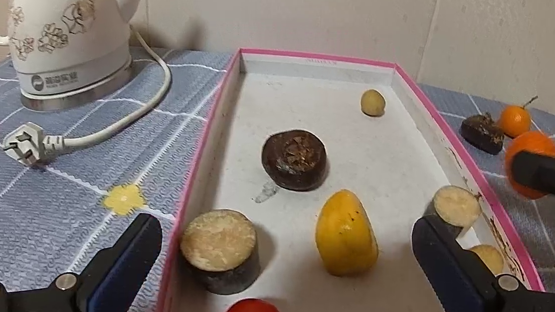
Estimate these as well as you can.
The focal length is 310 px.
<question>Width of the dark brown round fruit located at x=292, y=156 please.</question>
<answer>Somewhere near 41 mm.</answer>
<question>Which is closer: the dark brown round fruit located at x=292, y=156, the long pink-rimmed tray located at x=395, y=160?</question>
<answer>The nearer one is the dark brown round fruit.</answer>
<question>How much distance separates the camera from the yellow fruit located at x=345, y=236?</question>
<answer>The yellow fruit located at x=345, y=236 sits about 139 mm away.</answer>
